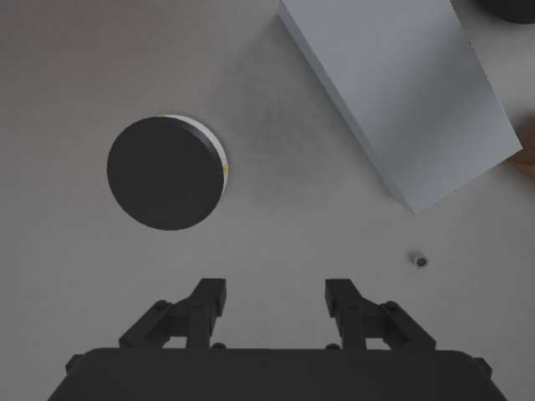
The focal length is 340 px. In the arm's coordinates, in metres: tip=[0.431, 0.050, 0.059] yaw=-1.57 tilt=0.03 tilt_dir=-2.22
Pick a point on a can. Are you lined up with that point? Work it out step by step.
Can: at (167, 171)
Going straight down, the gripper lands at: (271, 204)
Gap right in the image ≈ -0.074 m
Gap up in the image ≈ 0.036 m
Image right, in the arm's axes = (cos(yaw), sin(yaw)) = (cos(-1.57), sin(-1.57)) = (0.001, -1.000)
Image up, in the arm's axes = (-sin(yaw), cos(yaw)) = (1.000, 0.001)
Move = gap right * image right + gap up * image up = -0.074 * (0.001, -1.000) + 0.036 * (1.000, 0.001) = (0.036, 0.074) m
Goal = tip + move = (0.431, 0.050) + (0.036, 0.074) = (0.467, 0.124) m
Length of the move = sqrt(0.036^2 + 0.074^2) = 0.082 m
Lined up (within 0.02 m)? 0.082 >= 0.02, so no
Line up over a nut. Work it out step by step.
Nut: at (421, 264)
Going straight down, the gripper lands at: (271, 204)
Gap right in the image ≈ 0.132 m
Gap up in the image ≈ -0.055 m
Image right, in the arm's axes = (cos(yaw), sin(yaw)) = (cos(-1.57), sin(-1.57)) = (0.001, -1.000)
Image up, in the arm's axes = (-sin(yaw), cos(yaw)) = (1.000, 0.001)
Move = gap right * image right + gap up * image up = 0.132 * (0.001, -1.000) + (-0.055) * (1.000, 0.001) = (-0.055, -0.132) m
Goal = tip + move = (0.431, 0.050) + (-0.055, -0.132) = (0.376, -0.082) m
Length of the move = sqrt((-0.055)^2 + (-0.132)^2) = 0.143 m
Lined up already (within 0.02 m)? 0.143 >= 0.02, so no
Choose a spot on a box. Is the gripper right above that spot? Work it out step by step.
Box: at (405, 90)
Going straight down, the gripper lands at: (271, 204)
Gap right in the image ≈ 0.088 m
Gap up in the image ≈ 0.090 m
Image right, in the arm's axes = (cos(yaw), sin(yaw)) = (cos(-1.57), sin(-1.57)) = (0.001, -1.000)
Image up, in the arm's axes = (-sin(yaw), cos(yaw)) = (1.000, 0.001)
Move = gap right * image right + gap up * image up = 0.088 * (0.001, -1.000) + 0.090 * (1.000, 0.001) = (0.090, -0.088) m
Goal = tip + move = (0.431, 0.050) + (0.090, -0.088) = (0.521, -0.038) m
Length of the move = sqrt(0.090^2 + (-0.088)^2) = 0.126 m
Lined up (within 0.02 m)? 0.126 >= 0.02, so no
